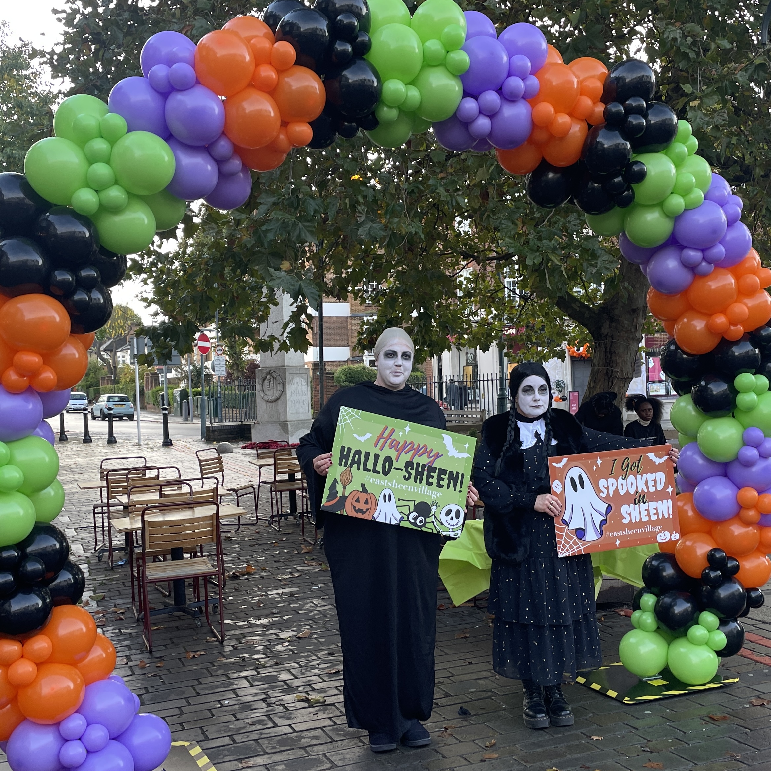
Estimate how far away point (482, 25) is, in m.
3.779
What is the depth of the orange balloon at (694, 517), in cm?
455.9
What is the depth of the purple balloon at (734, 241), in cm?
424.6
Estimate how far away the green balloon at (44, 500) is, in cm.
319.5
